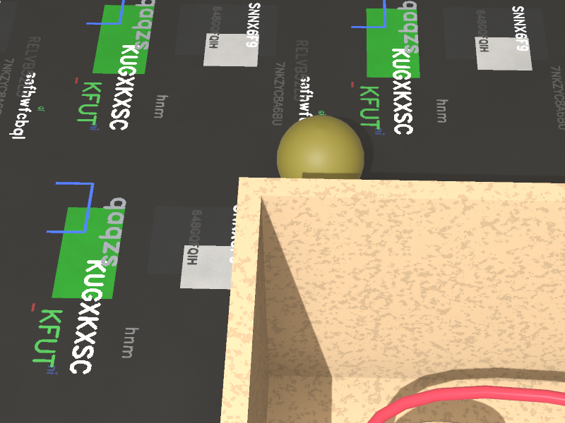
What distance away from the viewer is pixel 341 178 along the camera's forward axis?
807 millimetres

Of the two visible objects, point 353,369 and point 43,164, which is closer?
point 353,369

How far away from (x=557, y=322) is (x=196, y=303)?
0.734ft

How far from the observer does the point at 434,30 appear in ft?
3.10

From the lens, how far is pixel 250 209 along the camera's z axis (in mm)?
621

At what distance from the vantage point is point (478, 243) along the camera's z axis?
0.65 meters

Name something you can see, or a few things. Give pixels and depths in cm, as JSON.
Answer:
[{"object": "ball", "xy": [320, 150], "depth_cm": 80.1}]

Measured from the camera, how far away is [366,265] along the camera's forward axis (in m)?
0.67

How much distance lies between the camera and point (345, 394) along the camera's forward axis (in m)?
0.75

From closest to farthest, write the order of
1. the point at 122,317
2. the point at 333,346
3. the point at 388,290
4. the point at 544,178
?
the point at 388,290
the point at 333,346
the point at 122,317
the point at 544,178

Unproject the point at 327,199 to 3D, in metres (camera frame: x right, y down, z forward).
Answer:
(0.022, -0.006, 0.627)

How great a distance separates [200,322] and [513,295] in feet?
0.66

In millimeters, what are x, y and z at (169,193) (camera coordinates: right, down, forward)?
(-75, -12, 850)

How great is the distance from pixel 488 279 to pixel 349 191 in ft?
0.33

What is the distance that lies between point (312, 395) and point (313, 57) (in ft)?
0.94

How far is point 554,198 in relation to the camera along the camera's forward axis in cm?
62.3

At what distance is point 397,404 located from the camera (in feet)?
2.15

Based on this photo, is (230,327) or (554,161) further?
(554,161)
